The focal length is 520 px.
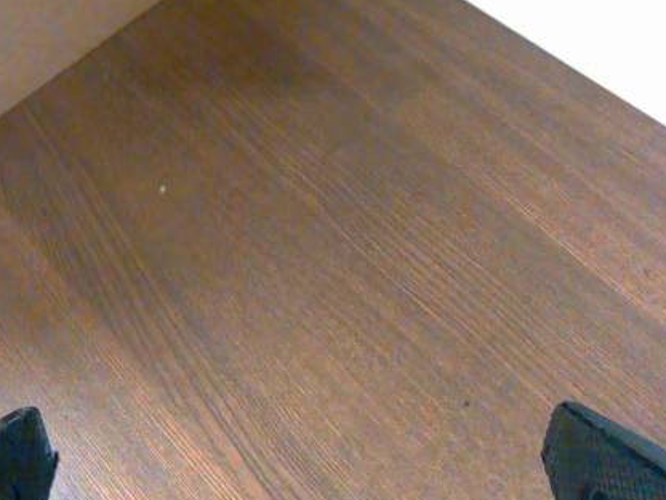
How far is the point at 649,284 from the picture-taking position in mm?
384

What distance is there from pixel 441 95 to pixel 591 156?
0.131 metres

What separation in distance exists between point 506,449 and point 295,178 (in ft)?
0.808

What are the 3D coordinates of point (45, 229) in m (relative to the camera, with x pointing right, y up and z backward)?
(-0.228, 0.016, -0.399)

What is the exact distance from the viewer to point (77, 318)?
0.371 m

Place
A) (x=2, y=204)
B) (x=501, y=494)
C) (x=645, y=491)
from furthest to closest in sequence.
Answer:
(x=2, y=204)
(x=501, y=494)
(x=645, y=491)

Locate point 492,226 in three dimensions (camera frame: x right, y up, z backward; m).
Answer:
(0.120, 0.018, -0.401)

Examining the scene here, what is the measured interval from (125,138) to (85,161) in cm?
3.8

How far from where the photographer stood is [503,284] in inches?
15.08

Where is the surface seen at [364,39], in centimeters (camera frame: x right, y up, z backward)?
(2.8, 19.2, -47.6)

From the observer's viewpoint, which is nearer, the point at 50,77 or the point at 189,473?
the point at 189,473

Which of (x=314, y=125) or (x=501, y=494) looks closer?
(x=501, y=494)

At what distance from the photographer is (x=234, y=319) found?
37.1 centimetres

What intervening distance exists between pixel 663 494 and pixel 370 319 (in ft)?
0.999

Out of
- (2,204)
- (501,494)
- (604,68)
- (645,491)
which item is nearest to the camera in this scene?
(645,491)

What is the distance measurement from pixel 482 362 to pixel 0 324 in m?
0.348

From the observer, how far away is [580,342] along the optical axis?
0.366 m

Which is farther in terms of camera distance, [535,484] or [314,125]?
[314,125]

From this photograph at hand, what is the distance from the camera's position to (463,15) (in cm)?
48.8

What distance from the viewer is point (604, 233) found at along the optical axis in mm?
399

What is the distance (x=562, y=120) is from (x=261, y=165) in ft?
0.827

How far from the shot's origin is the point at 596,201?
0.410 m

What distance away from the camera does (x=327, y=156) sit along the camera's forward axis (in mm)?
426
